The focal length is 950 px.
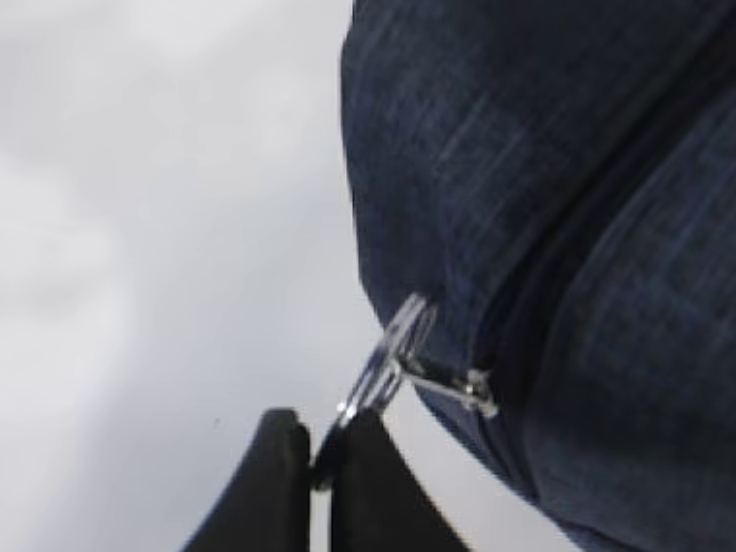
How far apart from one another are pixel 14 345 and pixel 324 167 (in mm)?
174

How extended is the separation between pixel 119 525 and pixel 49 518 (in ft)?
0.123

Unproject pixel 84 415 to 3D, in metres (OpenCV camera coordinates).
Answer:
(-0.124, 0.061, 0.410)

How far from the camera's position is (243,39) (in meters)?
0.507

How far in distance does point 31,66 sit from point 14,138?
61 mm

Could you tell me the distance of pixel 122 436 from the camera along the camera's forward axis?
0.393 m

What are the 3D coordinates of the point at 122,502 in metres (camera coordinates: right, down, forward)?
(-0.097, 0.090, 0.375)

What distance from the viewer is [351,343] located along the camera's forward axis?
1.206 feet

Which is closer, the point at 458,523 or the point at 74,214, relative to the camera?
the point at 458,523

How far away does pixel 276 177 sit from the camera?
437 millimetres

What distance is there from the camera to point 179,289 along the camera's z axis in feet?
1.396

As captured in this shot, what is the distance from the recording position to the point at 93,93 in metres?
0.542

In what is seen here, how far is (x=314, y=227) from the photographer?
1.343 feet

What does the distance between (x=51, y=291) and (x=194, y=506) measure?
6.30 inches

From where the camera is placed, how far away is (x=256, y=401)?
0.373m

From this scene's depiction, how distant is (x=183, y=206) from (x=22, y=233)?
0.348ft

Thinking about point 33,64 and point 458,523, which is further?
point 33,64

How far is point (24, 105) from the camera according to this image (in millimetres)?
570

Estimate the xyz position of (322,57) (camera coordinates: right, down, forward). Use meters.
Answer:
(-0.023, -0.108, 0.469)

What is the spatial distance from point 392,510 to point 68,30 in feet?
1.862

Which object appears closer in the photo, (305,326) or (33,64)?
(305,326)
